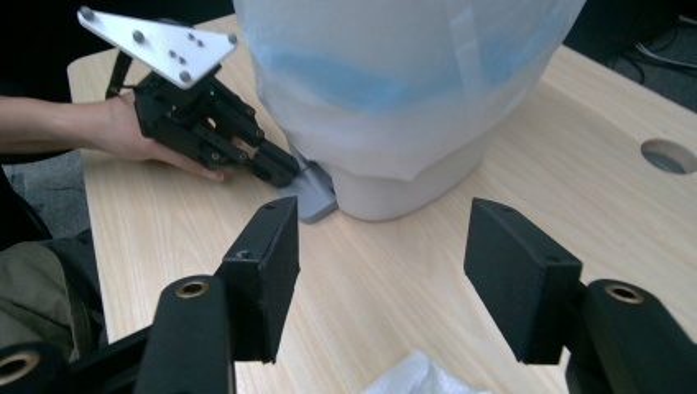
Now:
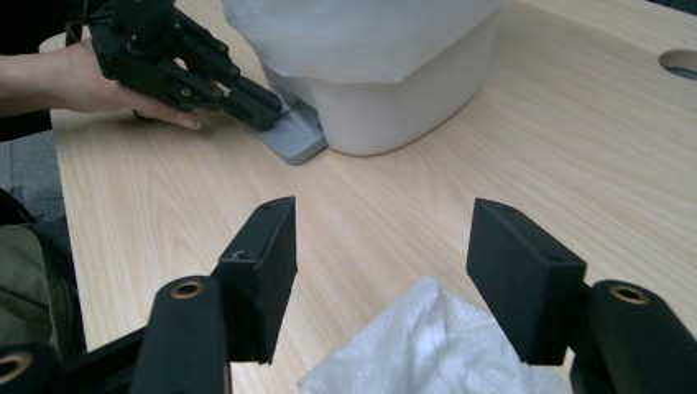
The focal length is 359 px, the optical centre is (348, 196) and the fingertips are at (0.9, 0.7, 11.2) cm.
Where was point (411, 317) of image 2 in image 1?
[404, 391]
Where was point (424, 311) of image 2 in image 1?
[415, 387]
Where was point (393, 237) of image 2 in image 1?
[392, 305]
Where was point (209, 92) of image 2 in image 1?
[235, 155]
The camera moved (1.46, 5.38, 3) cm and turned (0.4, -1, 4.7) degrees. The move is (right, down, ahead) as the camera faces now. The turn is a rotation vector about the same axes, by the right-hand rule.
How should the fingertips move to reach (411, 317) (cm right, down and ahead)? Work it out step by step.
Same point in image 1: (404, 391)
Lens distortion: small
Without the rotation = (404, 391) rotated by (-0.4, 1, -4.7) degrees = (427, 389)
Disparity in y = 389 − 317 = 72 px
Pixels from centre = 389 − 196 = 193 px
Depth = (focal length × move down − pixels from centre × move ahead) ÷ disparity = (359 × 5.38 − 193 × 3) ÷ 72 = (1931.42 − 579) ÷ 72 = 1352.42 ÷ 72 = 18.8 cm
Right of the camera = (x − centre x) × depth ÷ focal length = (411 − 348) × 18.8 ÷ 359 = 3.3 cm
Down from the camera = (y − centre y) × depth ÷ focal length = (317 − 196) × 18.8 ÷ 359 = 6.3 cm
Offset = (right, down, depth) − fingertips = (3.3, 6.3, 18.8) − (0.9, 0.7, 11.2) = (2.4, 5.6, 7.6) cm
Would closing now pinch that exact spot? no
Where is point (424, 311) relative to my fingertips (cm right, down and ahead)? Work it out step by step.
Same point in image 1: (415, 387)
Lens distortion: small
Without the rotation = (415, 387) rotated by (-0.4, 1, -4.7) degrees = (437, 385)
Disparity in y = 385 − 311 = 74 px
Pixels from centre = 385 − 196 = 189 px
Depth = (focal length × move down − pixels from centre × move ahead) ÷ disparity = (359 × 5.38 − 189 × 3) ÷ 74 = (1931.42 − 567) ÷ 74 = 1364.42 ÷ 74 = 18.4 cm
Right of the camera = (x − centre x) × depth ÷ focal length = (424 − 348) × 18.4 ÷ 359 = 3.9 cm
Down from the camera = (y − centre y) × depth ÷ focal length = (311 − 196) × 18.4 ÷ 359 = 5.9 cm
Offset = (right, down, depth) − fingertips = (3.9, 5.9, 18.4) − (0.9, 0.7, 11.2) = (3.0, 5.2, 7.2) cm
Would closing now pinch that exact spot? no
